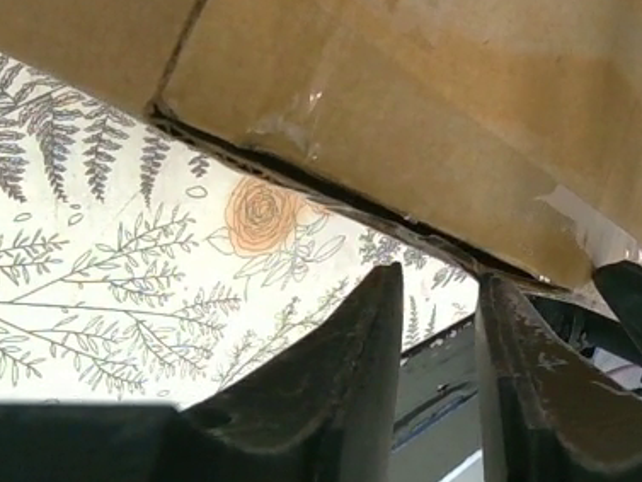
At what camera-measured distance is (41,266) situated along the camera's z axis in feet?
0.85

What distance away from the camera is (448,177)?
5.04 inches

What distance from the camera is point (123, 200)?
270 mm

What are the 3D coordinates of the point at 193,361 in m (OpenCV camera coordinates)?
(-0.051, 0.049, 0.319)

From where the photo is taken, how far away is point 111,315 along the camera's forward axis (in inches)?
11.16

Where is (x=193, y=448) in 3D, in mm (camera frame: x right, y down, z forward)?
(-6, 11, 41)

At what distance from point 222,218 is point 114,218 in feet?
0.15

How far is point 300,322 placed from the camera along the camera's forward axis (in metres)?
0.36

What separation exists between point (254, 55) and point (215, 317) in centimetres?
23.4

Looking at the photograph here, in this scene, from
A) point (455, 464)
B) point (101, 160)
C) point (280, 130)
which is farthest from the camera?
point (455, 464)

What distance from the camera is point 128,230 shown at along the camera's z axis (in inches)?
10.85

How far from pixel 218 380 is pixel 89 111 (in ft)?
0.45

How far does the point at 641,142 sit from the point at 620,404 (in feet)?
0.39

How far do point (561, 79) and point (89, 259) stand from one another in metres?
0.18

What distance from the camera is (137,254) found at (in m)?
0.28

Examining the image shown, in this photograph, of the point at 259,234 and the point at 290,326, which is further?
the point at 290,326

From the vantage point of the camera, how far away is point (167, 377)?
1.025ft

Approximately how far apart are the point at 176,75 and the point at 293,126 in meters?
0.02

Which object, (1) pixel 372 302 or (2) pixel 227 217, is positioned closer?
(1) pixel 372 302

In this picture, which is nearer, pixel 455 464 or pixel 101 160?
pixel 101 160

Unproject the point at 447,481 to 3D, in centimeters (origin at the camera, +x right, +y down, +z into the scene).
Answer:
(9.0, 17.0, 51.9)

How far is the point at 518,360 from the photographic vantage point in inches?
3.64

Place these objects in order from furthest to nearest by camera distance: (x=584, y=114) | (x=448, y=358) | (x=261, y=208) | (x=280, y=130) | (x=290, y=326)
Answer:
(x=448, y=358) > (x=290, y=326) > (x=261, y=208) > (x=584, y=114) > (x=280, y=130)
